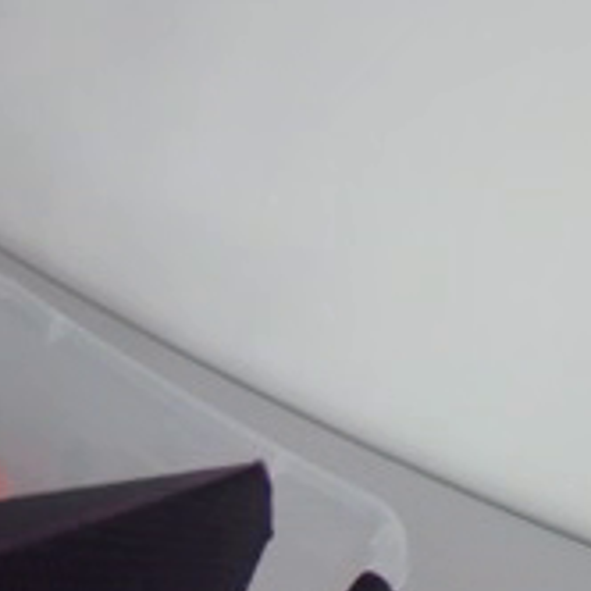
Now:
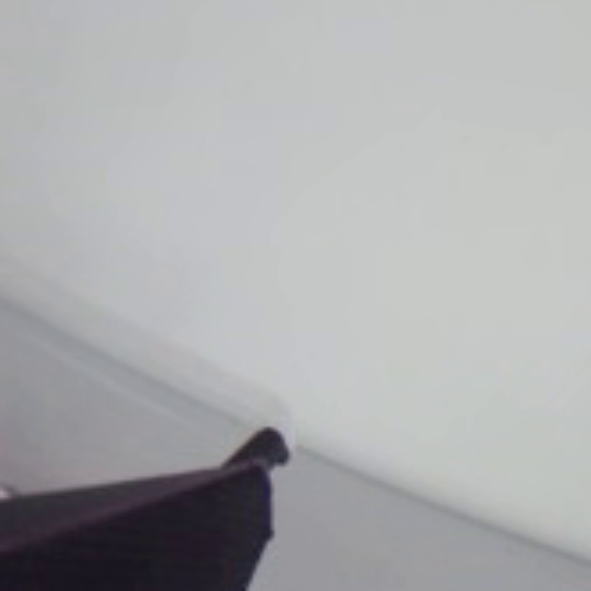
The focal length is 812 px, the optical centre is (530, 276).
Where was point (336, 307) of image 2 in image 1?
[462, 312]
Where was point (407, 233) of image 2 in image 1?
[550, 226]
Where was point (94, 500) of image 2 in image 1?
on the gripper
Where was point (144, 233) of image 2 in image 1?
[227, 217]
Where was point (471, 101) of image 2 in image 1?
out of view
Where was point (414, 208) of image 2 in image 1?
[559, 196]
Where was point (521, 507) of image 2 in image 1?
out of view
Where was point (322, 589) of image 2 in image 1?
out of view
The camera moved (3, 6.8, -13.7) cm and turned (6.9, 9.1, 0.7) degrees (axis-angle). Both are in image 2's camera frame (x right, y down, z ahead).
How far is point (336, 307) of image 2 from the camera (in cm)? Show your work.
Same point in image 1: (462, 312)
Lens distortion: small
Corrected for the turn = (462, 312) rotated by (-6.9, -9.1, -0.7) degrees = (328, 415)
Shift in y = 415 - 307 = 108 px
Pixels from centre = 415 - 276 = 139 px
Depth = (focal length * move down - pixels from centre * move ahead) / shift = (812 * 6.8 - 139 * (-13.7)) / 108 = (5521.6 - (-1904.3)) / 108 = 7425.9 / 108 = 68.8 cm
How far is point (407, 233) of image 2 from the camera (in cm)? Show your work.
Same point in image 1: (550, 226)
Lens distortion: small
Corrected for the turn = (550, 226) rotated by (-6.9, -9.1, -0.7) degrees = (420, 325)
Shift in y = 325 - 233 = 92 px
Pixels from centre = 325 - 276 = 49 px
Depth = (focal length * move down - pixels from centre * move ahead) / shift = (812 * 6.8 - 49 * (-13.7)) / 92 = (5521.6 - (-671.3)) / 92 = 6192.9 / 92 = 67.3 cm
